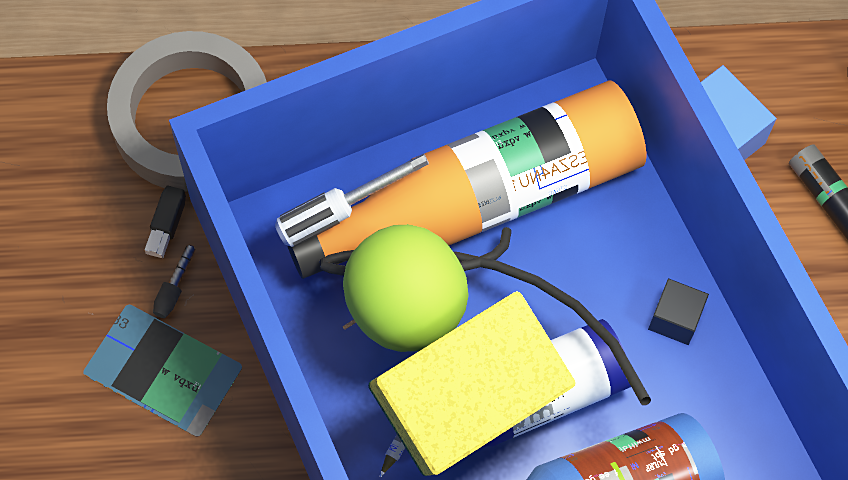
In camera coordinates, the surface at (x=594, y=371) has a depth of 1075 mm.
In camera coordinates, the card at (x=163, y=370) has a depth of 1118 mm.
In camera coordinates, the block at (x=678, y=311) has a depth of 1107 mm.
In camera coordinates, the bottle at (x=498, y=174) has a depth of 1106 mm.
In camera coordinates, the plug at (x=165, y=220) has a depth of 1142 mm.
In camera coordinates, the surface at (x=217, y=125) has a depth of 1057 mm.
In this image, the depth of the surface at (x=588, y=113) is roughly 1121 mm.
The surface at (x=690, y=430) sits 986 mm from the camera.
